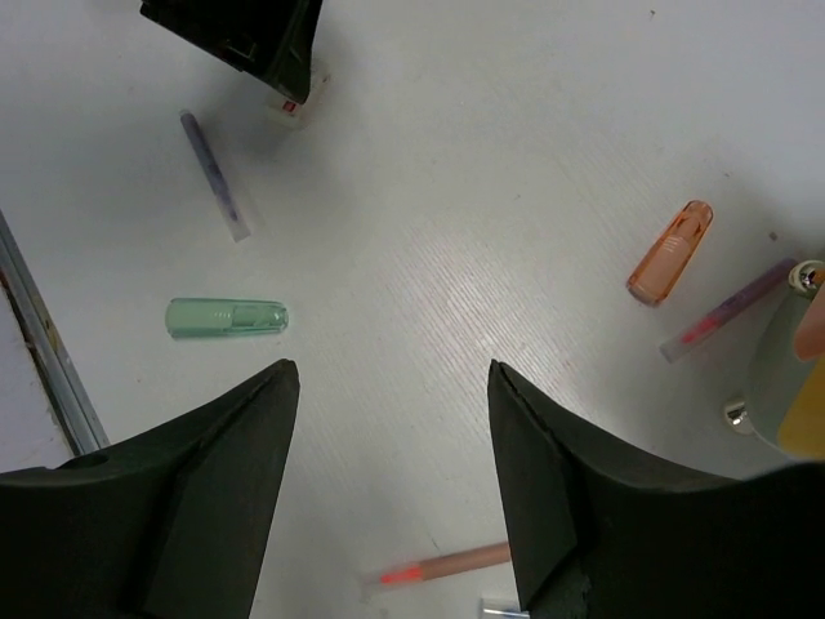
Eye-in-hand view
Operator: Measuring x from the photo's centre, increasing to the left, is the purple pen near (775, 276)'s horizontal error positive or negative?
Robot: negative
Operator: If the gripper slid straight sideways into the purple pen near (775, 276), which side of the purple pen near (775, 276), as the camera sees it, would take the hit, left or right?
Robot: left
